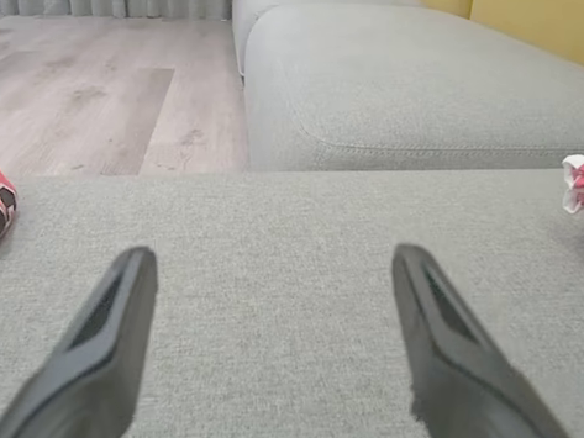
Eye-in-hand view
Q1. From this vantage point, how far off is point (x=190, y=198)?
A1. About 41.7 centimeters

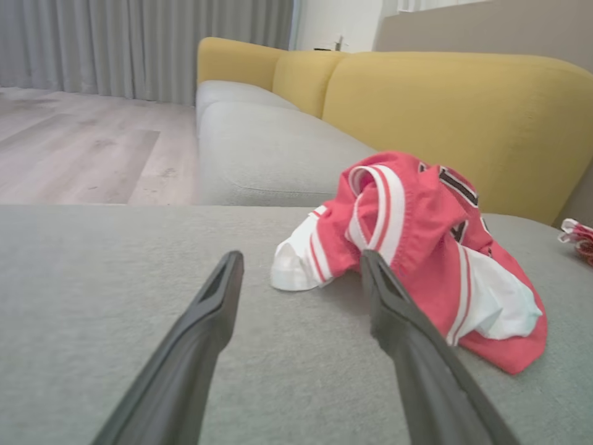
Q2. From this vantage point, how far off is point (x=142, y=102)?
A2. About 299.1 centimeters

